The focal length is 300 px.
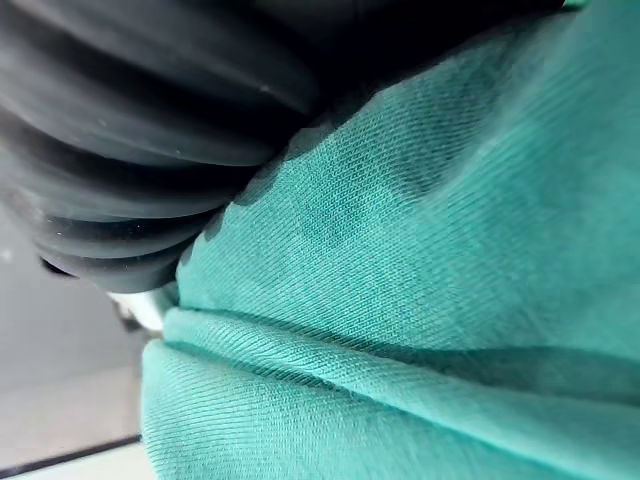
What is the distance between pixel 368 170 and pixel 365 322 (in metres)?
0.032

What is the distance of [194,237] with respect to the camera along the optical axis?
0.086m

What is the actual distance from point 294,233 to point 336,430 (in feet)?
0.145

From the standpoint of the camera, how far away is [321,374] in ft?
0.218

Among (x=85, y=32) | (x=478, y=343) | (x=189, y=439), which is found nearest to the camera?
(x=85, y=32)

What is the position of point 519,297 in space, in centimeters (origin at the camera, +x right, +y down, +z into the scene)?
(3.8, 0.8, 5.6)

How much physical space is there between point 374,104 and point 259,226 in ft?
0.118

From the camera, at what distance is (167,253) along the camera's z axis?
0.278 ft

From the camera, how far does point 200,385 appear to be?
0.258ft

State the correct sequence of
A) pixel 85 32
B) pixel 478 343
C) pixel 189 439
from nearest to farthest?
pixel 85 32, pixel 478 343, pixel 189 439

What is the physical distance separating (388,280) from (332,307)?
0.013 metres

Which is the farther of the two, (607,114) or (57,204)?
(57,204)

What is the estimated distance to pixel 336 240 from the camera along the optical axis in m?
0.063

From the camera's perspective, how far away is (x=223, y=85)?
0.051 m

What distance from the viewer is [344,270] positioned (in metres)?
0.063

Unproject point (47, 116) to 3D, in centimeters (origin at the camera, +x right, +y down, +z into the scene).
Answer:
(-4.2, -2.2, 4.7)

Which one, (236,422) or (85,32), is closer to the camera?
(85,32)

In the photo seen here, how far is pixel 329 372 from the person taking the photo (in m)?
0.066

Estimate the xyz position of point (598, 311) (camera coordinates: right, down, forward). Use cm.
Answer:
(4.9, 1.0, 5.1)

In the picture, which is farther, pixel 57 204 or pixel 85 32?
pixel 57 204

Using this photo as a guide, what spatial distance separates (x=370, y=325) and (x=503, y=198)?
0.035 m

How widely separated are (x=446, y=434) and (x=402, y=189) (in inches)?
2.08

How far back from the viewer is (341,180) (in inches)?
2.46
